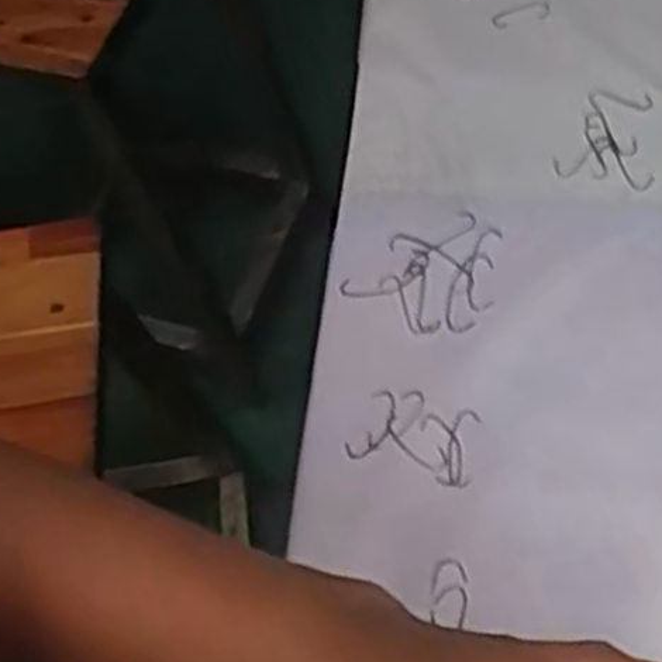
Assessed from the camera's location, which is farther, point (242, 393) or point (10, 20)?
point (242, 393)

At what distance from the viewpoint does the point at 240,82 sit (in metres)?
1.41

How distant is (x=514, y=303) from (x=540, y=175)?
8.9cm

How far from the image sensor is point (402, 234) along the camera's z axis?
58.4cm

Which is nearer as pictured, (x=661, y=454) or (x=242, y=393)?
(x=661, y=454)

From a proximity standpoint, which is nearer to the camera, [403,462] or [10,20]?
[403,462]

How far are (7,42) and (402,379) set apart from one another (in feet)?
1.89

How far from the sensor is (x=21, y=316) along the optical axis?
0.79 meters

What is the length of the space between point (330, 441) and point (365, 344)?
2.37 inches

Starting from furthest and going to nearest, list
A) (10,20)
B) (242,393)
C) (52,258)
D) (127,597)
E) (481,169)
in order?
(242,393) → (10,20) → (52,258) → (481,169) → (127,597)

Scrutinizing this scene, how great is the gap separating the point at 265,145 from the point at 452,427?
1.03 m

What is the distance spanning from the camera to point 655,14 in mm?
637

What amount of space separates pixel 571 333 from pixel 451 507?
11.0 cm

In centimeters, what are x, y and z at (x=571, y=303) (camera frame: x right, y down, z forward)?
(12.5, -1.4, 54.0)

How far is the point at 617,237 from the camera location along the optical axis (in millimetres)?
559

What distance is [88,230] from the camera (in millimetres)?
825

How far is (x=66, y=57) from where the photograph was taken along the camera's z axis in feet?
3.02

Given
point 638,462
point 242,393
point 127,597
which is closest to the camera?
point 127,597

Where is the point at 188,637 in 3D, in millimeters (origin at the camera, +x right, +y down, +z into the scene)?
(-40, 87, 310)

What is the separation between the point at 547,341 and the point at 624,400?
0.05 meters

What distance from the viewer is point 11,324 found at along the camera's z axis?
790 mm

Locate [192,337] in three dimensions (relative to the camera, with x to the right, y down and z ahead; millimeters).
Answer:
(-175, 8, 1386)

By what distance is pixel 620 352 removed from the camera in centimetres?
52.3
